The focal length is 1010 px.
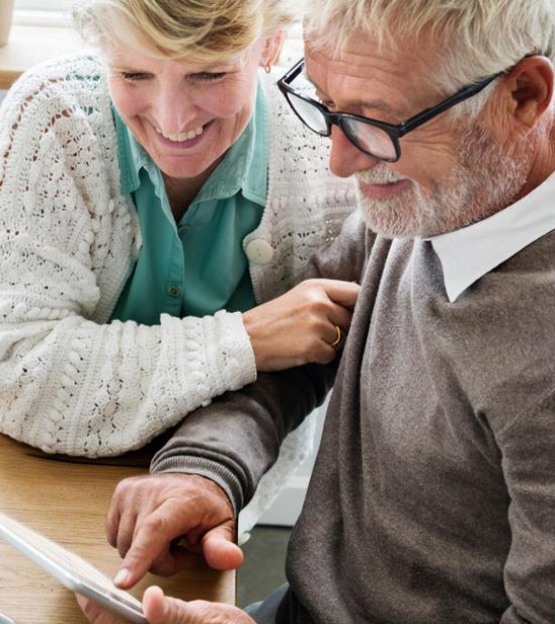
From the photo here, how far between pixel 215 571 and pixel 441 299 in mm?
388

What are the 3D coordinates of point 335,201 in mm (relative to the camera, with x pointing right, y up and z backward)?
(85, 163, -1471)

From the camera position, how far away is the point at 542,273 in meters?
1.01

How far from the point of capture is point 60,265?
1312mm

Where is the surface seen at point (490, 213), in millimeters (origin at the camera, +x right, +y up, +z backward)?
(231, 107, -1081)

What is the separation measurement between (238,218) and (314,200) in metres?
0.11

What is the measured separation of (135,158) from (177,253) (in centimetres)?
15

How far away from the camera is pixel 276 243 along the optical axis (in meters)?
1.47

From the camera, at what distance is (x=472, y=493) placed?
1.11 metres

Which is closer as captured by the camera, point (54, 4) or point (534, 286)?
point (534, 286)

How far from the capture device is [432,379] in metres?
1.10

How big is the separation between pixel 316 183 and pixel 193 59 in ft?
1.04

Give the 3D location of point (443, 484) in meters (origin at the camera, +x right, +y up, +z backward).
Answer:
(0.19, -0.19, -1.13)

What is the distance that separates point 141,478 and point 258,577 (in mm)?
1280

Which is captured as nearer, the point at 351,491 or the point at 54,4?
the point at 351,491

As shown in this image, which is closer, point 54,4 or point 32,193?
point 32,193

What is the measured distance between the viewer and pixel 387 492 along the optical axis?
3.93ft

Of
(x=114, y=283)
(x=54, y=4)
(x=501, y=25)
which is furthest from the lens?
(x=54, y=4)

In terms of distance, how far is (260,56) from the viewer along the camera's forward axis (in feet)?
4.39

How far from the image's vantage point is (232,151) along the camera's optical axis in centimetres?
142

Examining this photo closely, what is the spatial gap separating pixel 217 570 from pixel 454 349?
35 cm

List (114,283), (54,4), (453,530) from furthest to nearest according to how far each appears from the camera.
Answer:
(54,4) → (114,283) → (453,530)

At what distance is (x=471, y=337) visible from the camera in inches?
41.4
